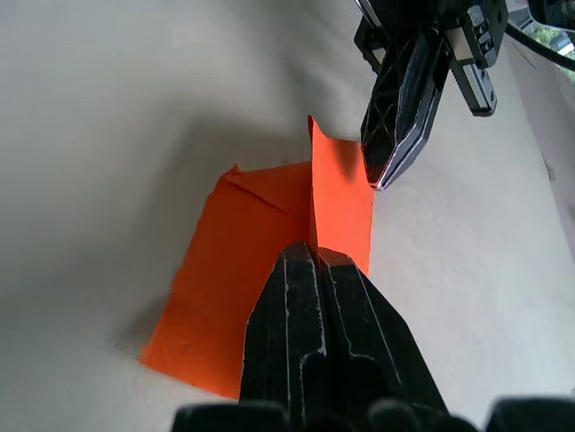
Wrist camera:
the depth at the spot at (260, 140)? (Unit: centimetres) Approximately 15.4 cm
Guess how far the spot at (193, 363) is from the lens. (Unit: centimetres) Approximately 10.0 cm
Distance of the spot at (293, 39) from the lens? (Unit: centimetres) Approximately 20.0 cm
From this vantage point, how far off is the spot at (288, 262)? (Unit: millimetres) Approximately 83 mm
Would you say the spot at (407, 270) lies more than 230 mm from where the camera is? No
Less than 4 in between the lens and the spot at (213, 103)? No
